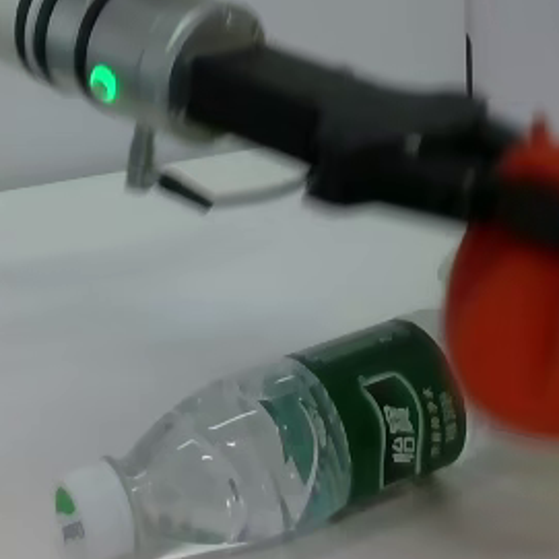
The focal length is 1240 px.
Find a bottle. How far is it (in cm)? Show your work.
Position in the image: (304, 436)
Endpoints: (231, 377), (285, 535)
Span in the image = sqrt((285 - 231)**2 + (535 - 377)**2) = 167 px
Real span ~ 5.8 cm
Depth = focal length * real span / span in the image = 1240 * 5.8 / 167 = 43.1 cm
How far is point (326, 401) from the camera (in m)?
0.451
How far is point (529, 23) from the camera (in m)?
0.928
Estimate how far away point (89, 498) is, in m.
0.426
